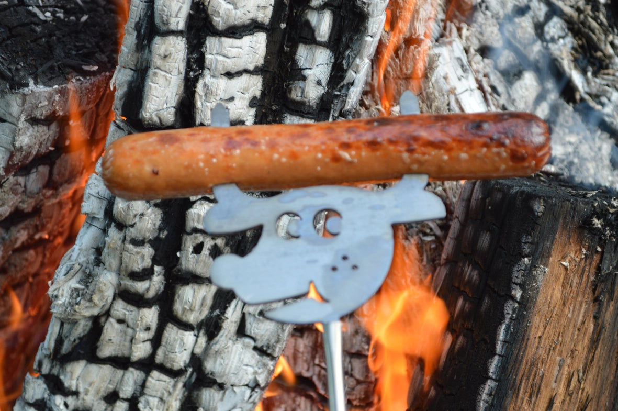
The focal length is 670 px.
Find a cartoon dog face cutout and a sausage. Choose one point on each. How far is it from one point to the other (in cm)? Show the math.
Cartoon dog face cutout: at (311, 249), depth ≈ 22.2 cm
Sausage: at (324, 152), depth ≈ 22.8 cm
Difference across the image ≈ 3.3 cm
Depth difference = 22.8 - 22.2 = 0.6 cm
Distance = √(difference across the image² + depth difference²) = √(3.3² + 0.6²) = 3.4 cm
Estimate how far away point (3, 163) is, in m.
0.341
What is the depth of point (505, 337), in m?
0.311
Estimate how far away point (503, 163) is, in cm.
22.6
